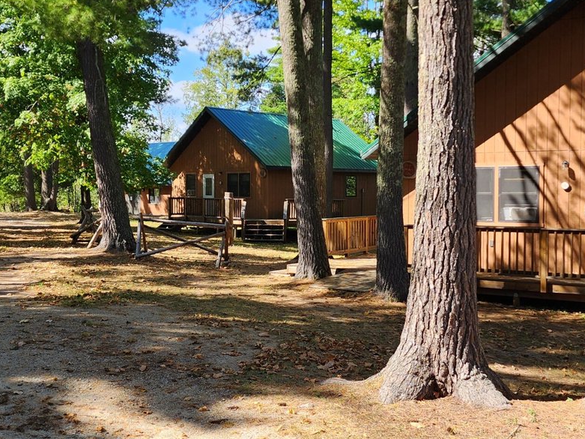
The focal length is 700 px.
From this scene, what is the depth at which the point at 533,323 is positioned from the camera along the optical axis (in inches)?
454

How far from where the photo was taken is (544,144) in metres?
13.1

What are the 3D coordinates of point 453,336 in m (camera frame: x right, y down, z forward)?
(1.41, 1.02, 6.05)

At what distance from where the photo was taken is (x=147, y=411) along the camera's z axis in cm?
602

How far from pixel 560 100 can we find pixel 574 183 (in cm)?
156

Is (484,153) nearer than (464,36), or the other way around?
(464,36)

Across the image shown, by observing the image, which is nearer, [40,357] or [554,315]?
[40,357]

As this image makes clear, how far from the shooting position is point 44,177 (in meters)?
39.7

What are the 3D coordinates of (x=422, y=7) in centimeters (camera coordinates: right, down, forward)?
(121, -196, 644)

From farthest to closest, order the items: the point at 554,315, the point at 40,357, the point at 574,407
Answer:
the point at 554,315, the point at 40,357, the point at 574,407

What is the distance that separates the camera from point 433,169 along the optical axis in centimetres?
620

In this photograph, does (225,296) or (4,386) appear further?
(225,296)

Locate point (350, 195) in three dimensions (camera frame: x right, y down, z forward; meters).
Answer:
(2.69, -1.12, 32.37)

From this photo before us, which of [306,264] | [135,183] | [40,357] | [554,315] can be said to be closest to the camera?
[40,357]

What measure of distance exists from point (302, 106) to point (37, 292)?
6.31 meters

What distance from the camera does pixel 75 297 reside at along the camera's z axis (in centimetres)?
1143

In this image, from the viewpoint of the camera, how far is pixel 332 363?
7961mm

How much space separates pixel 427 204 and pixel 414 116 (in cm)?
873

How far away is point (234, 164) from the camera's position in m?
30.3

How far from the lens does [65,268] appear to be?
1498cm

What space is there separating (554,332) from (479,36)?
57.2 ft

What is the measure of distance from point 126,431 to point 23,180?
4325 cm

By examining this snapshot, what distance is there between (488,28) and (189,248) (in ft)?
44.6
